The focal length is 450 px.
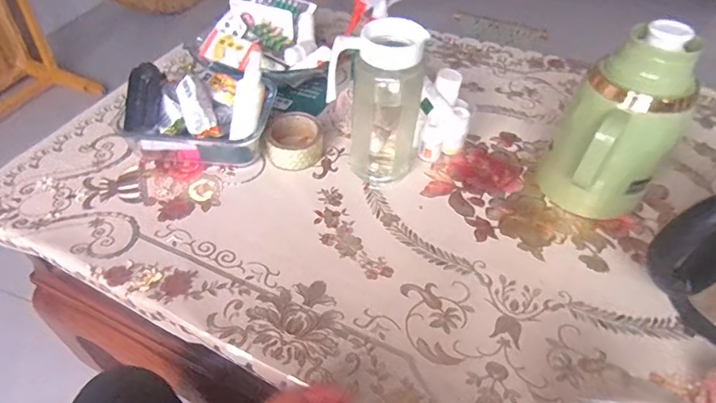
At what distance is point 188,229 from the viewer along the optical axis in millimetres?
576

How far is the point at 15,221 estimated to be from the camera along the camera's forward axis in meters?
0.569

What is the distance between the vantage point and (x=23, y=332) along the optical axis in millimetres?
1134

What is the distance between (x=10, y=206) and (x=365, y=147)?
0.493m

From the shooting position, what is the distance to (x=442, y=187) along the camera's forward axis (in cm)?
64.7

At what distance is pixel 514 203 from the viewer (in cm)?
62.9

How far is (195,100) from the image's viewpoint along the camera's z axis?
0.618m

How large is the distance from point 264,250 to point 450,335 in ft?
0.786

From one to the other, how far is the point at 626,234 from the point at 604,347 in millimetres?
174

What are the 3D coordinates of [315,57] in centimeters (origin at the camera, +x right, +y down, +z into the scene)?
(-7.0, -23.2, 73.0)

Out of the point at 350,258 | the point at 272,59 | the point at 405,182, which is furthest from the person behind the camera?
the point at 272,59

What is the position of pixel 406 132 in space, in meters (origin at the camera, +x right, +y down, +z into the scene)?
(0.063, -0.093, 0.615)

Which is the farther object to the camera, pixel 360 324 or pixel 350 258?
pixel 350 258

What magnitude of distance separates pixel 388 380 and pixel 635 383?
0.245 metres

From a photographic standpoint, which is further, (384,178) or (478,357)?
(384,178)

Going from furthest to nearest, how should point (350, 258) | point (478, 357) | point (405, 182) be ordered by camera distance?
point (405, 182)
point (350, 258)
point (478, 357)

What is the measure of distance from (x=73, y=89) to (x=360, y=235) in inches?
59.23

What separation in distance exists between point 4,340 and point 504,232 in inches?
49.87

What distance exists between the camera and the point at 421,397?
44.1 cm

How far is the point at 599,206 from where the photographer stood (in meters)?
0.606

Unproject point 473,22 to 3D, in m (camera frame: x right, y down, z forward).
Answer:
(0.374, -0.589, 1.533)

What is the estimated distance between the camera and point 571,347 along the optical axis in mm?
489

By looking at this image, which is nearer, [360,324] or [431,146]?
[360,324]
